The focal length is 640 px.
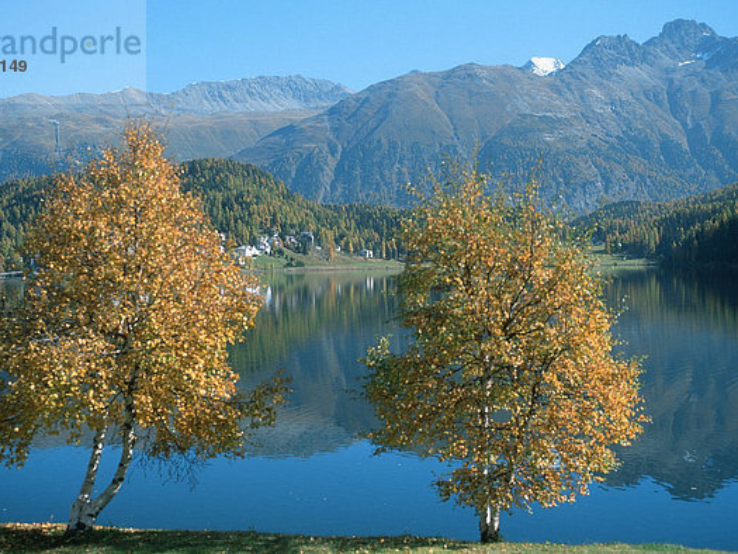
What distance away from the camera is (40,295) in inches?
1009

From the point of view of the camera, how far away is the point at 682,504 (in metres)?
40.8

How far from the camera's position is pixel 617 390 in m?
25.6

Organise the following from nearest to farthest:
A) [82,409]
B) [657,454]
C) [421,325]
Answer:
[82,409] < [421,325] < [657,454]

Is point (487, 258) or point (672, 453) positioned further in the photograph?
point (672, 453)

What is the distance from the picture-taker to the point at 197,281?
2581 centimetres

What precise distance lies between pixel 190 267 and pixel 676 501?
34.5 meters

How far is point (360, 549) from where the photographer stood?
86.6 feet

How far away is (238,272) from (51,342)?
7548mm

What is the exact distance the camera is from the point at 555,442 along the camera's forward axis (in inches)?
1042

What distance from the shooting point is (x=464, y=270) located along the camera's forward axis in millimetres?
26949

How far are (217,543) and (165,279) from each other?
11646 millimetres

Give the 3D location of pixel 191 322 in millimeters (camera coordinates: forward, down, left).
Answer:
(24426, 1753, 6796)

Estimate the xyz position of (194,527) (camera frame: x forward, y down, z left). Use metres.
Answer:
(37.36, 14.72, 10.23)

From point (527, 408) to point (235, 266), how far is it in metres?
13.4

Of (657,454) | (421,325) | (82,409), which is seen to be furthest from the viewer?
(657,454)

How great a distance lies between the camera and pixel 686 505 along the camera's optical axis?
40.6 meters

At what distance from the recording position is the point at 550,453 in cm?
2500

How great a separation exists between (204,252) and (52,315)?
249 inches

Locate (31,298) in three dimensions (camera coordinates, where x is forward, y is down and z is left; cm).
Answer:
(2621, 90, 1397)

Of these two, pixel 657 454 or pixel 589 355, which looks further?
pixel 657 454

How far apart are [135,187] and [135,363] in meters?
6.96

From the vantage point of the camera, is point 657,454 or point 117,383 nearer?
point 117,383
